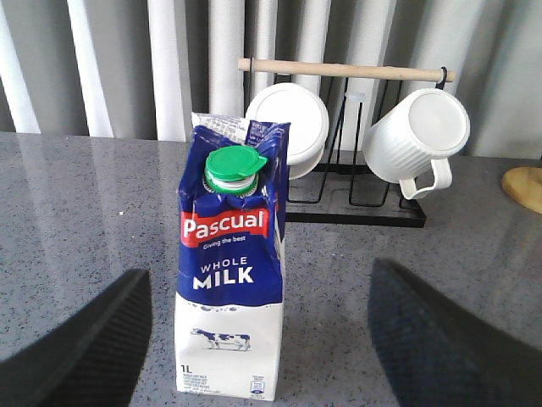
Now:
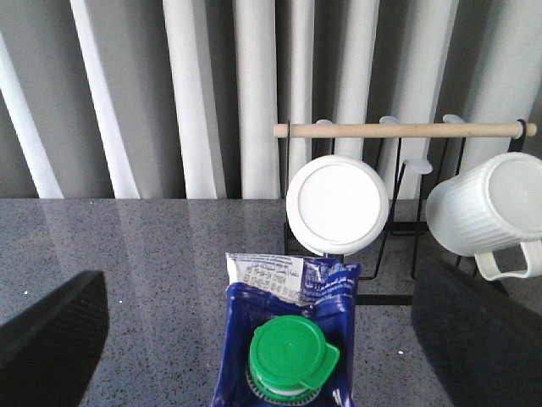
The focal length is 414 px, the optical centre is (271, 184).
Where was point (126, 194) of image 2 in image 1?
[100, 132]
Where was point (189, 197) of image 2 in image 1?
[159, 138]
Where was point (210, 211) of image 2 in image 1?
[179, 150]
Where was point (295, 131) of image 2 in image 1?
[257, 65]
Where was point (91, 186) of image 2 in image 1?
[67, 125]
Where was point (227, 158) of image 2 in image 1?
[196, 103]
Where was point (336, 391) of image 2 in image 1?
[263, 187]
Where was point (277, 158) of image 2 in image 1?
[242, 102]
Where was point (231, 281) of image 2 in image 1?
[194, 126]
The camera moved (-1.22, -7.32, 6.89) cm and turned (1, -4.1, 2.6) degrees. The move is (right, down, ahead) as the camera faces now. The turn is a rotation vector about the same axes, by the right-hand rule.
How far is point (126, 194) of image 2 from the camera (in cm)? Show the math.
In image 1: (100, 132)
Lens distortion: small
Without the rotation = (100, 132) rotated by (-1, 4.1, -2.6) degrees = (132, 148)
Shift in y = 148 - 194 = -46 px
Pixels from centre = 148 - 184 = -36 px
Depth = (focal length · move down - pixels from centre · move ahead) / shift = (414 · (-7.32) - (-36) · 6.89) / (-46) = (-3030.48 - (-248.04)) / (-46) = -2782.44 / (-46) = 60.5 cm
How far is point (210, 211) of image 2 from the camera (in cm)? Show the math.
In image 1: (179, 150)
Lens distortion: small
Without the rotation = (179, 150) rotated by (-1, 4.1, -2.6) degrees = (208, 161)
Shift in y = 161 - 211 = -50 px
Pixels from centre = 161 - 184 = -23 px
Depth = (focal length · move down - pixels from centre · move ahead) / shift = (414 · (-7.32) - (-23) · 6.89) / (-50) = (-3030.48 - (-158.47)) / (-50) = -2872.01 / (-50) = 57.4 cm
